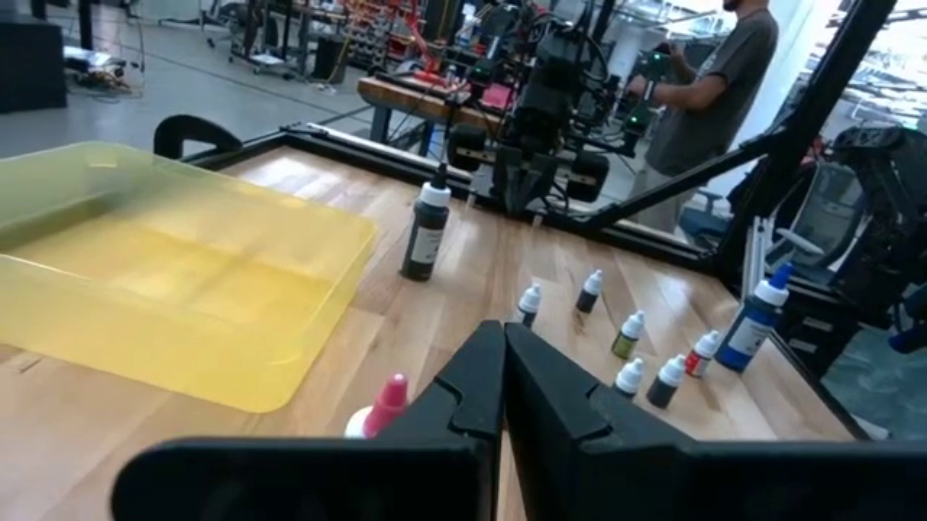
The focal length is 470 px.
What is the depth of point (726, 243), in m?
0.747
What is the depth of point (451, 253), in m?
0.535
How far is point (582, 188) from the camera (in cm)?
58.5
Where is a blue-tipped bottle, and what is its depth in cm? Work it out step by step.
Pixel: (761, 311)
Edge pixels: (728, 367), (788, 264)
Apparent size = sqrt((788 - 728)**2 + (367 - 264)**2) = 119 px
True size ~ 11.9 cm
Distance = focal length * true size / apparent size = 470 * 11.9 / 119 = 47.0 cm
